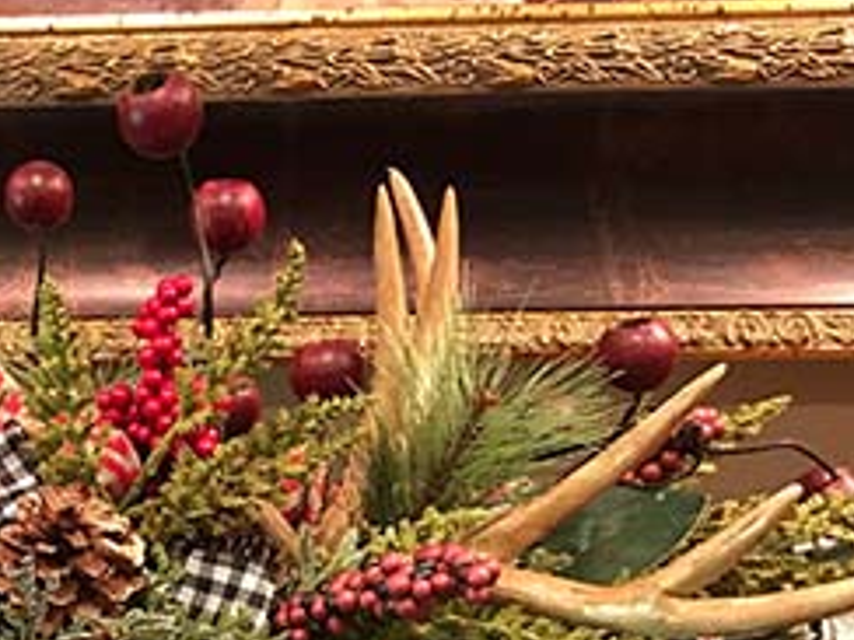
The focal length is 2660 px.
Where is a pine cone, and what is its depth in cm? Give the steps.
Pixel: (71, 557)
Opposite edges: (1, 533), (145, 578)
Size in pixels = √((145 - 1)² + (578 - 533)²) = 151 px
Actual size ≈ 6.0 cm
Distance = focal length × actual size / size in pixels = 2660 × 6.0 / 151 = 105.7 cm
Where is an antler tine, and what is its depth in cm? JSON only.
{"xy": [698, 613], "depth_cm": 100.1}
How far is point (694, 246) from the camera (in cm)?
138.6
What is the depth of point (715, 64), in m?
1.37
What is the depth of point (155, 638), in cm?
108.5
